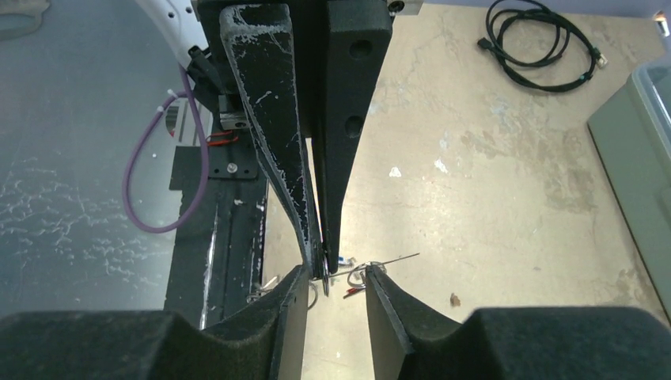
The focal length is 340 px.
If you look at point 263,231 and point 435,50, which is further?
point 435,50

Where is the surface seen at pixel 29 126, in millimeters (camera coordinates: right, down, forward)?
(-432, -94, 469)

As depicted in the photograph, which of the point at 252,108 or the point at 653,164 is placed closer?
the point at 252,108

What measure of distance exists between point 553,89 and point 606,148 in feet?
0.407

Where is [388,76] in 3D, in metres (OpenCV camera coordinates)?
(0.076, -0.191, 0.555)

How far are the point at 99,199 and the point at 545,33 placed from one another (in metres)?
0.766

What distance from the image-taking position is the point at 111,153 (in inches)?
18.34

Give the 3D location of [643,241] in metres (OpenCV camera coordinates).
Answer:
(0.421, 0.065, 0.473)

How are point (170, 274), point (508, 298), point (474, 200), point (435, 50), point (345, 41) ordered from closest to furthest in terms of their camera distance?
point (345, 41), point (170, 274), point (508, 298), point (474, 200), point (435, 50)

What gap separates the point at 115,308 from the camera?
402mm

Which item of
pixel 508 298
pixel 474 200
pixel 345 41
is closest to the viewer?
pixel 345 41

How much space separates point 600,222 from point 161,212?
2.020ft

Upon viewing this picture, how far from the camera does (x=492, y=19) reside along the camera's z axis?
0.611 metres

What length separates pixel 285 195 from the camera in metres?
0.148

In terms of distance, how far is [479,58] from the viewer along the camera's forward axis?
0.582 metres

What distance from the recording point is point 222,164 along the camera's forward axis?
1.548 ft

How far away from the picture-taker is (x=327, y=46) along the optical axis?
0.113 metres

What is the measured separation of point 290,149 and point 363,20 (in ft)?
0.177

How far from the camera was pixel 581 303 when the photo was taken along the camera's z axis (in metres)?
0.456

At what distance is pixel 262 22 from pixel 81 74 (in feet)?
1.821

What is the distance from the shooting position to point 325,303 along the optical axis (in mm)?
429

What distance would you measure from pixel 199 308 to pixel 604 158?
2.033 ft

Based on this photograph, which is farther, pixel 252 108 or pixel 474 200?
pixel 474 200
